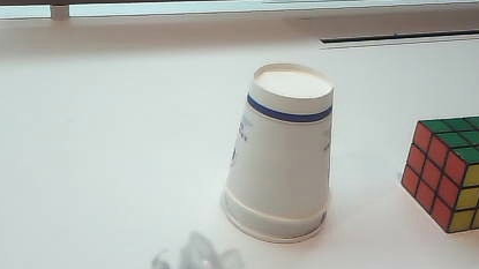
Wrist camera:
At full length, the paper cup measures close to 11.5 cm.
The breadth of the paper cup is about 6.1 cm.
The segment joining the paper cup at (277, 191) and the puzzle cube at (466, 171) has a length of 12.4 cm.
